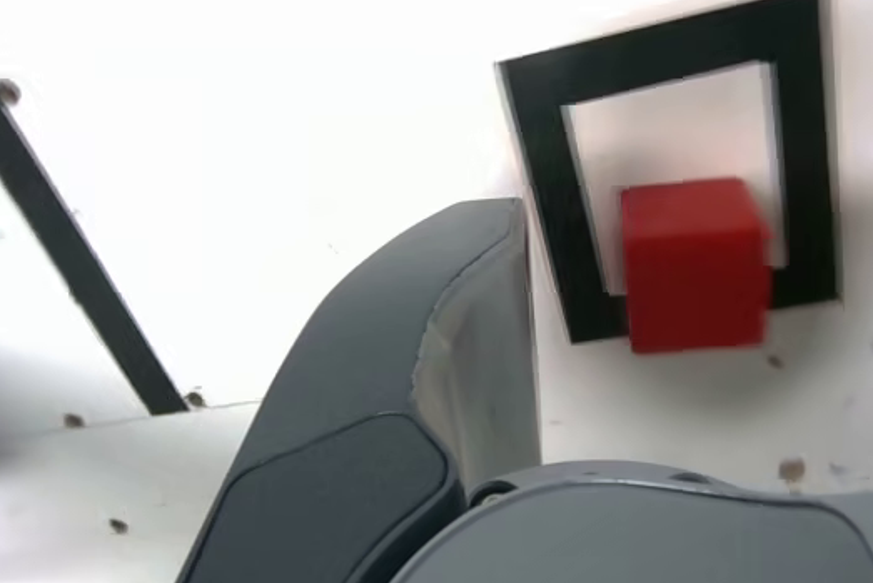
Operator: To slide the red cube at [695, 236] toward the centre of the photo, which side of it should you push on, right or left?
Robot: right
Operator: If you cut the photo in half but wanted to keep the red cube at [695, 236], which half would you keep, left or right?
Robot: right
